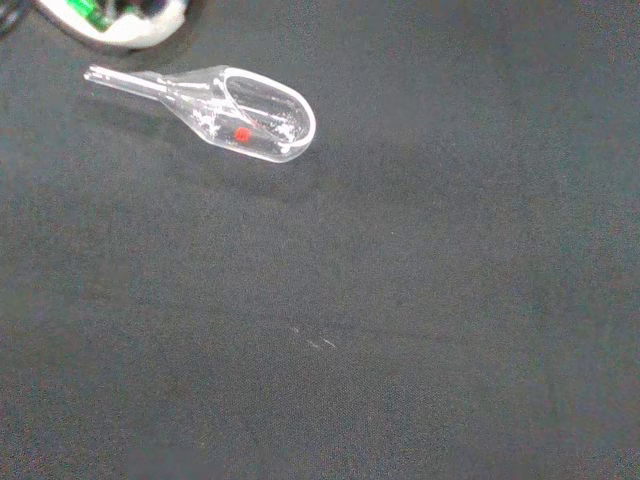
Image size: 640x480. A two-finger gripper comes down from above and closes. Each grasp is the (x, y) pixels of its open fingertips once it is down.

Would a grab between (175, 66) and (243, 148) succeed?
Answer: No

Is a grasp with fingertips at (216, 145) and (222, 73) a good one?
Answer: Yes

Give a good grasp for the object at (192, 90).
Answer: [[201, 153], [215, 63]]

